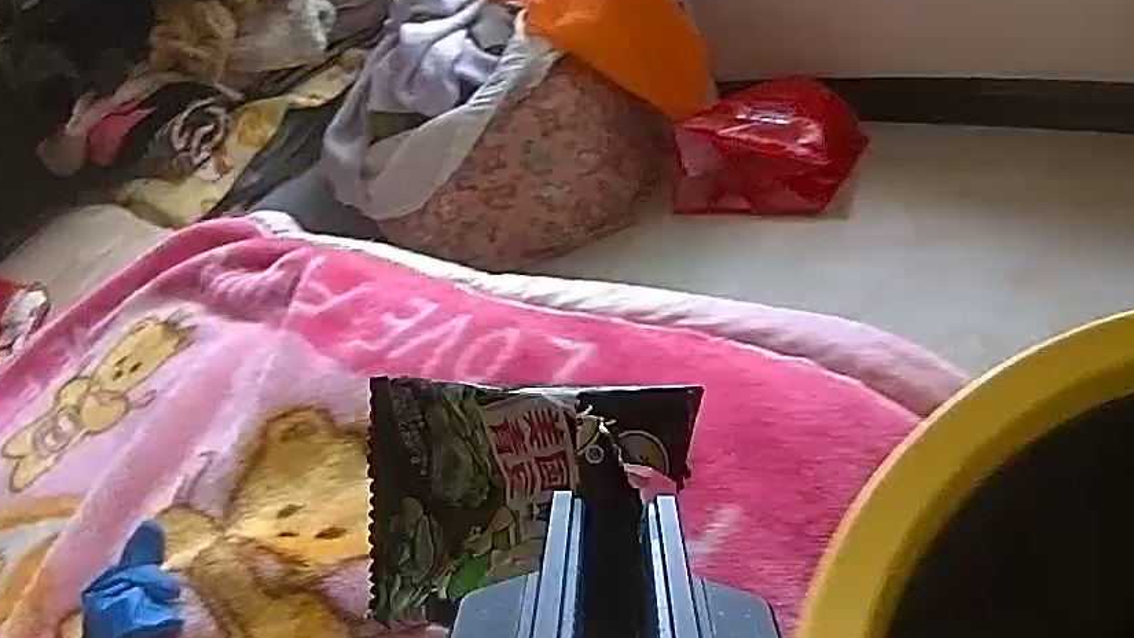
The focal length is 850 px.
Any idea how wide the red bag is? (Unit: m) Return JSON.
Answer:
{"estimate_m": 0.354}
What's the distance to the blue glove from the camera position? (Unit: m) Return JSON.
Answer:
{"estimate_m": 0.306}
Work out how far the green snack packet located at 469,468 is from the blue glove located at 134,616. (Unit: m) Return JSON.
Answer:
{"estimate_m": 0.261}
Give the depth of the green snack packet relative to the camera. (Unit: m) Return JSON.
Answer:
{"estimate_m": 0.150}
